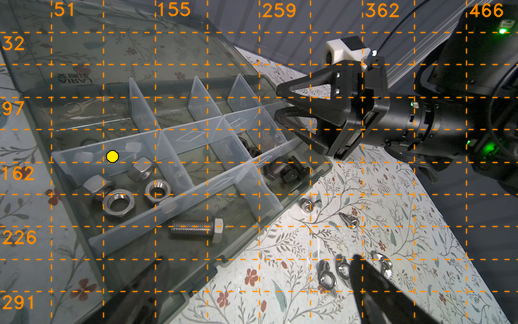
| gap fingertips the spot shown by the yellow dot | 154 mm |
